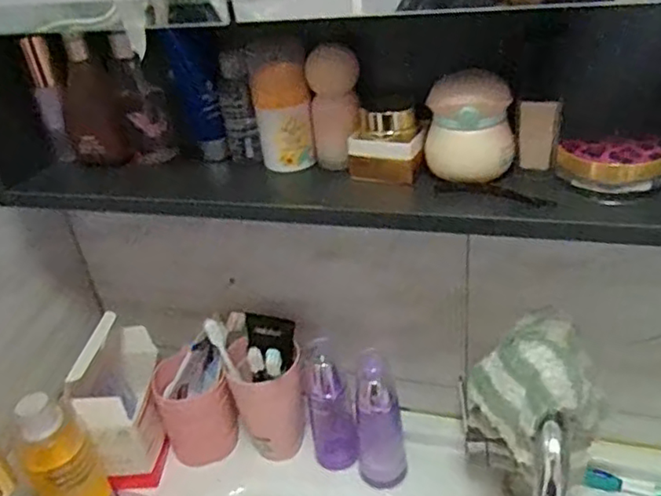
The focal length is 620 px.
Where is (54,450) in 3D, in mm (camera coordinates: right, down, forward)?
(-262, 192, 584)

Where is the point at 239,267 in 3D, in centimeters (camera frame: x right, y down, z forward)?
(-10.3, 2.2, 69.3)

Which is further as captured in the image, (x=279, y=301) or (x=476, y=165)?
(x=279, y=301)

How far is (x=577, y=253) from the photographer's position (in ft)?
1.763

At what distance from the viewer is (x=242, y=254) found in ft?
2.257

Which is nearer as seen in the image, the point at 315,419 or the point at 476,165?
the point at 476,165

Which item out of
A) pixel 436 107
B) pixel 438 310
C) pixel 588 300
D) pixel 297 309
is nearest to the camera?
pixel 436 107

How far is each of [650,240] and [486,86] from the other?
0.153m

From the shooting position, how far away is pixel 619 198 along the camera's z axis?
16.55 inches

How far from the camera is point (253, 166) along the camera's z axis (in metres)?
0.542

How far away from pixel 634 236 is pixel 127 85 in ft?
1.395

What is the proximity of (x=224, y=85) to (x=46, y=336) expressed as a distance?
385 millimetres

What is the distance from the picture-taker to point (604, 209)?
419mm

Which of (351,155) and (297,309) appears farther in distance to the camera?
(297,309)

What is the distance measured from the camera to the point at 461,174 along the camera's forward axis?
455mm

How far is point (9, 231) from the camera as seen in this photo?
64.0cm

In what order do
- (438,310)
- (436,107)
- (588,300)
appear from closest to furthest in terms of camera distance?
(436,107) < (588,300) < (438,310)

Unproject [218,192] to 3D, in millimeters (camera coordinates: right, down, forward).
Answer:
(-102, -50, 561)

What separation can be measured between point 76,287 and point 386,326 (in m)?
0.366

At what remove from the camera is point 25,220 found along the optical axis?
0.651 metres

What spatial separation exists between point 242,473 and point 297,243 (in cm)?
26.4

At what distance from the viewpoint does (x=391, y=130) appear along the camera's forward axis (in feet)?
1.548

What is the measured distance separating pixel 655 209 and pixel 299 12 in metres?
0.269
